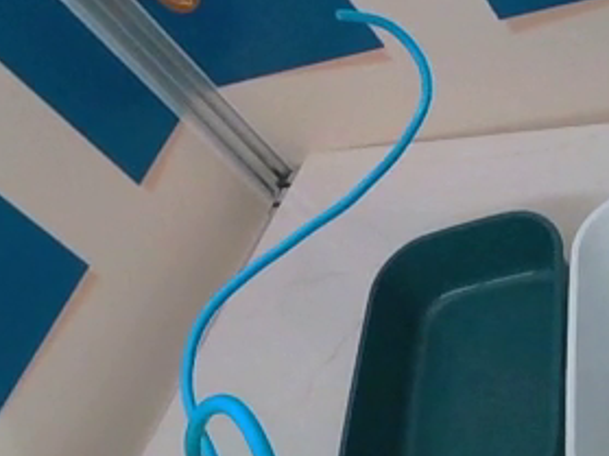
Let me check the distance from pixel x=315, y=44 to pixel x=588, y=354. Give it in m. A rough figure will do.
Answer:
Close to 0.43 m.
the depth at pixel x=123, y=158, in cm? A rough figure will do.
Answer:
Looks like 94 cm.
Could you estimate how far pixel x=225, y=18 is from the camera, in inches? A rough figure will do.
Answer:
Its depth is about 34 in.
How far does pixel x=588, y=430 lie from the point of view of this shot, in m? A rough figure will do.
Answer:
Roughly 0.53 m.
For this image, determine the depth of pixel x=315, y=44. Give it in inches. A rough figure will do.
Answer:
Estimated at 34 in.
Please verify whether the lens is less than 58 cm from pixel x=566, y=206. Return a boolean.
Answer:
false
